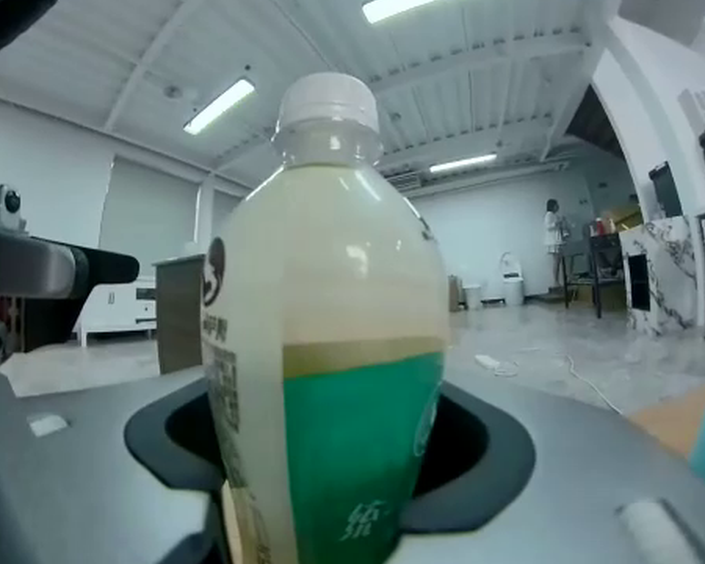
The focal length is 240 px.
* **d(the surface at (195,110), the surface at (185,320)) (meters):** 2.9
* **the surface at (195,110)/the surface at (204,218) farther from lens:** surface at (204,218)
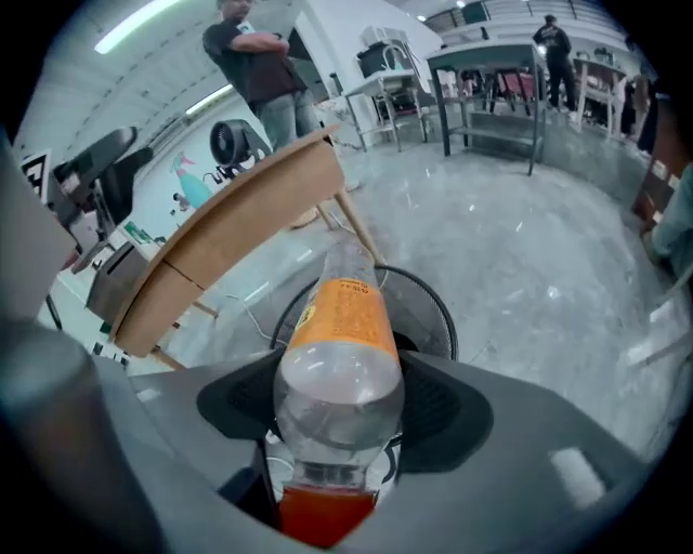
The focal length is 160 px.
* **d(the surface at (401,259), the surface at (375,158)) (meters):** 1.5
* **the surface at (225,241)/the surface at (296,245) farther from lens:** surface at (296,245)
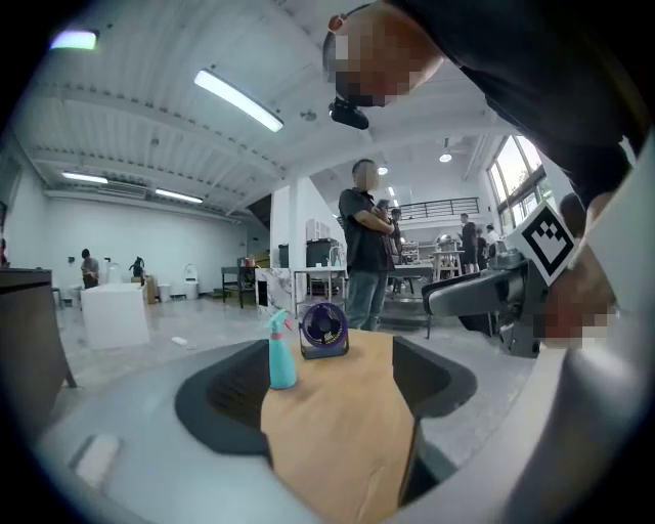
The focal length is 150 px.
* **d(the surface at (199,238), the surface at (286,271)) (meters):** 3.5
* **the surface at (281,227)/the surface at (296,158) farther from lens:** surface at (281,227)
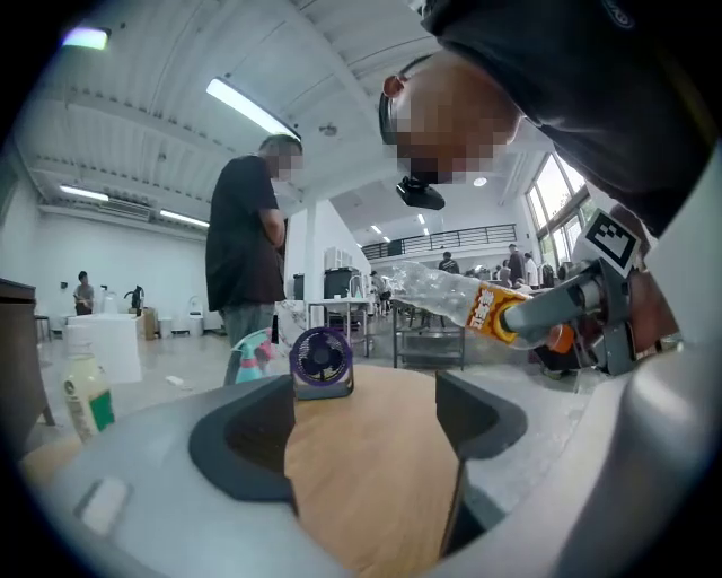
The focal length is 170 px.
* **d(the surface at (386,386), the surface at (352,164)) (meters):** 2.9
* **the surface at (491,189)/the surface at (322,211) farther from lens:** surface at (491,189)
